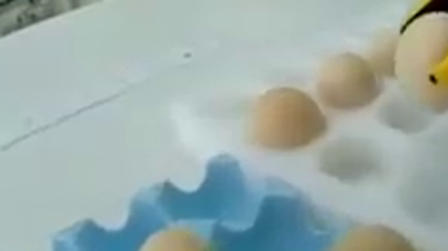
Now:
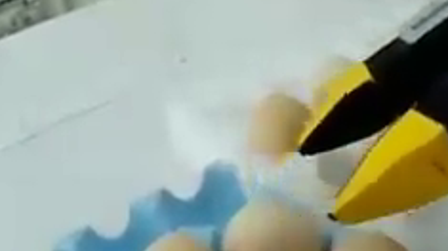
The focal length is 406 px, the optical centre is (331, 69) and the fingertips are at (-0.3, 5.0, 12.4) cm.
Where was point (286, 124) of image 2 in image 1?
[289, 116]
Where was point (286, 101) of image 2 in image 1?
[290, 94]
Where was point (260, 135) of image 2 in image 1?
[263, 128]
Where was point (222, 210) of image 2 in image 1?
[223, 202]
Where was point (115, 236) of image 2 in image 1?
[115, 228]
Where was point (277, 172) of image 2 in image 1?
[279, 163]
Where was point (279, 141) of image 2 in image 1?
[281, 134]
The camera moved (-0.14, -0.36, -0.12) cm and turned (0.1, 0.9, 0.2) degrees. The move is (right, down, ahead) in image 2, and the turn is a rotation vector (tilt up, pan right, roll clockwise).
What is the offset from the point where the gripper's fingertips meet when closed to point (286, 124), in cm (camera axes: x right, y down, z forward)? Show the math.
Match in image 1: (289, 116)
Lens distortion: small
With the camera's turn undone = (289, 116) rotated by (-0.1, -0.9, -0.2) degrees = (283, 117)
Parallax in y = 117 - 124 = -7 px, too small to triangulate
Estimated depth ≈ 21.5 cm
Right of the camera = (x - centre x) * depth / focal length = (286 - 331) * 21.5 / 406 = -2.4 cm
Down from the camera = (y - centre y) * depth / focal length = (124 - 69) * 21.5 / 406 = 2.9 cm
Offset = (right, down, depth) - fingertips = (-2.4, 2.9, 21.5) - (-0.3, 5.0, 12.4) = (-2.1, -2.1, 9.1) cm
Between the fingers? no
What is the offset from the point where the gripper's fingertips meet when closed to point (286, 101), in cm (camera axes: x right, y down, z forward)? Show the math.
Match in image 1: (290, 94)
Lens distortion: small
With the camera's turn undone = (290, 94) rotated by (-0.1, -0.9, -0.2) degrees = (284, 95)
Parallax in y = 95 - 101 = -6 px, too small to triangulate
Estimated depth ≈ 22.5 cm
Right of the camera = (x - centre x) * depth / focal length = (286 - 331) * 22.5 / 406 = -2.5 cm
Down from the camera = (y - centre y) * depth / focal length = (101 - 69) * 22.5 / 406 = 1.8 cm
Offset = (right, down, depth) - fingertips = (-2.5, 1.8, 22.5) - (-0.3, 5.0, 12.4) = (-2.2, -3.2, 10.1) cm
Between the fingers? no
